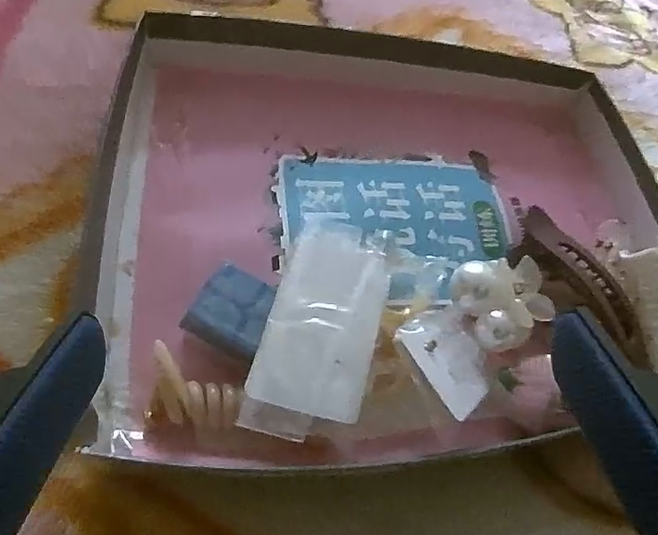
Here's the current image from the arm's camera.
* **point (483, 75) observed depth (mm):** 326
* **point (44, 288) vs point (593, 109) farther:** point (593, 109)
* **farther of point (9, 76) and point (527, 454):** point (9, 76)
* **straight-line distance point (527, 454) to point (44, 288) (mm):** 223
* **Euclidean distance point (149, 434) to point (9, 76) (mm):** 215
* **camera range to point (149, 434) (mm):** 196
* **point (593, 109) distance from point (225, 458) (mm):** 313
